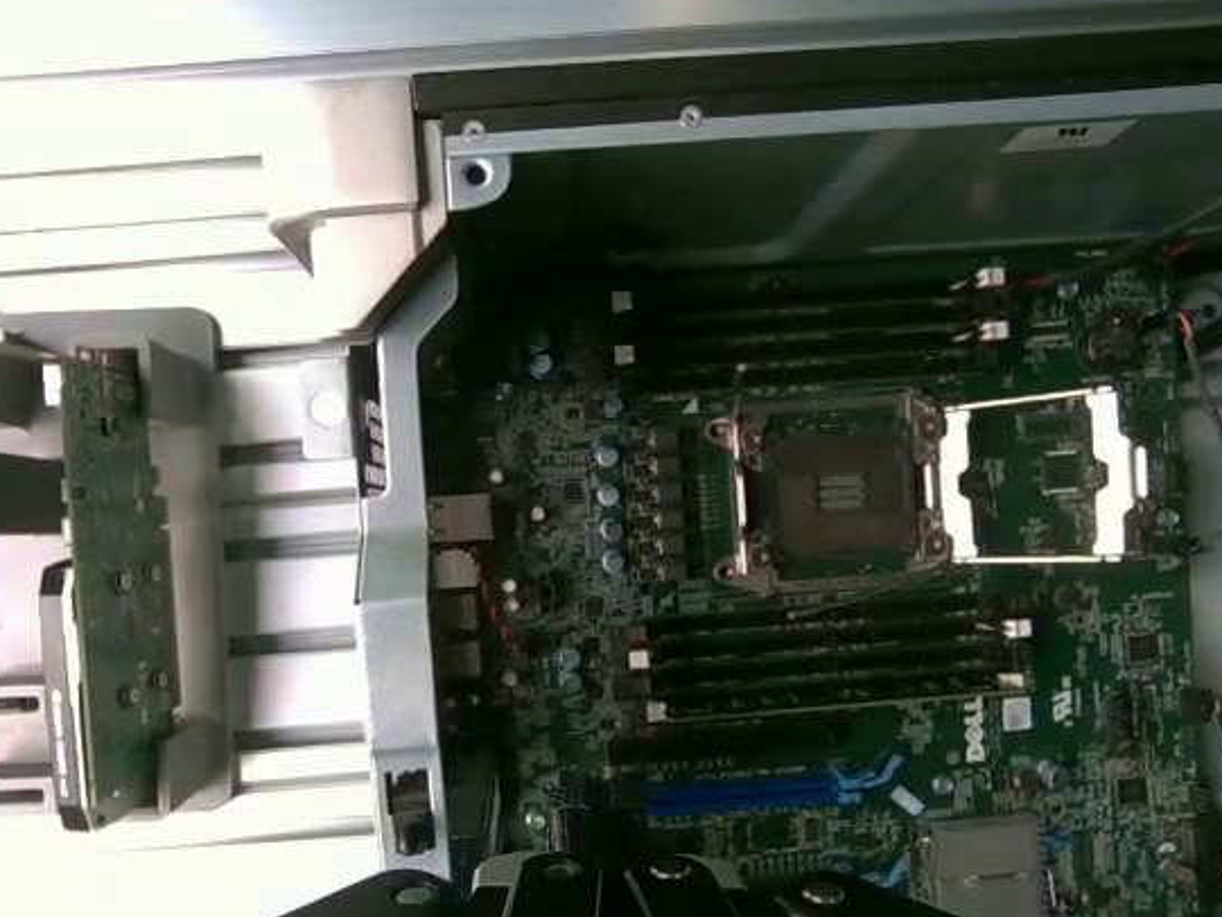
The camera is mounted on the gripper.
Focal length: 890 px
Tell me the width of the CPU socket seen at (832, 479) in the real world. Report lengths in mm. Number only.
83
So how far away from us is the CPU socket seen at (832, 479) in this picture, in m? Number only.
0.353
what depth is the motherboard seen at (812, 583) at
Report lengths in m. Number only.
0.353
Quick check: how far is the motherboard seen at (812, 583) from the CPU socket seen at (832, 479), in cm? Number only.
4.2
